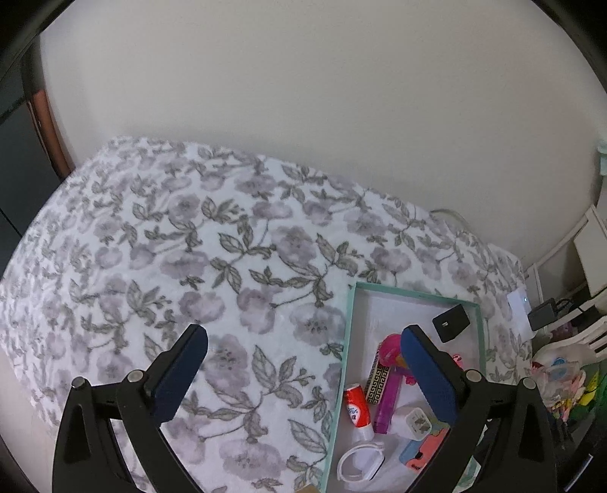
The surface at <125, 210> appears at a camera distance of 35.5 cm.
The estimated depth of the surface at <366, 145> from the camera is 40.6 cm.
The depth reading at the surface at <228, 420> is 21.8 cm.
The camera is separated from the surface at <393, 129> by 36.1 cm.
